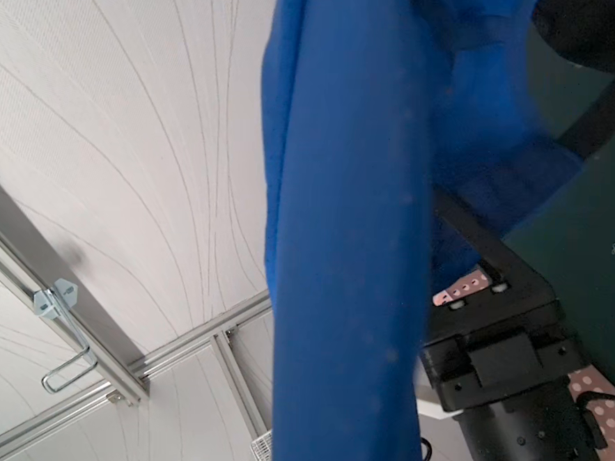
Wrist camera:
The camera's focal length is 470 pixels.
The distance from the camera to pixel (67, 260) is 67cm.
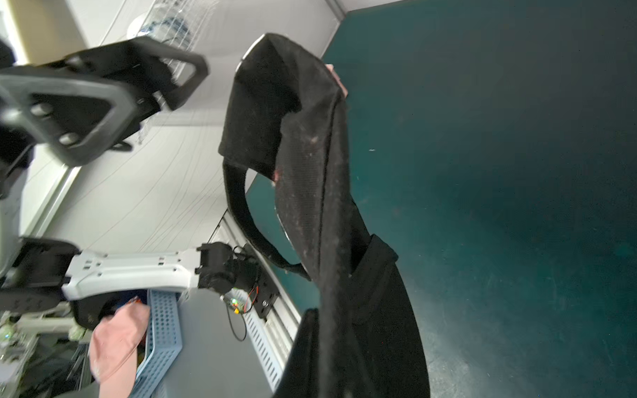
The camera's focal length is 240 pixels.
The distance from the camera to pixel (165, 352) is 69cm.
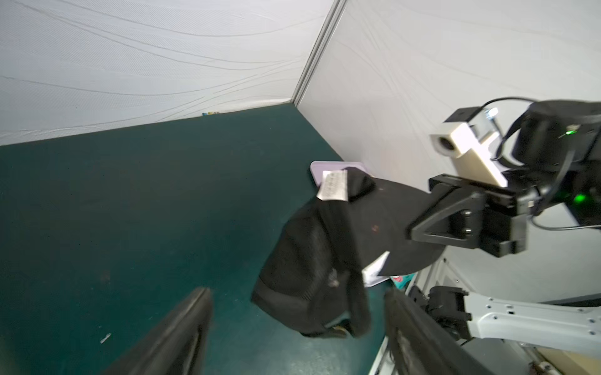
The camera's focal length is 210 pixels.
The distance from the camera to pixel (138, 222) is 40cm.
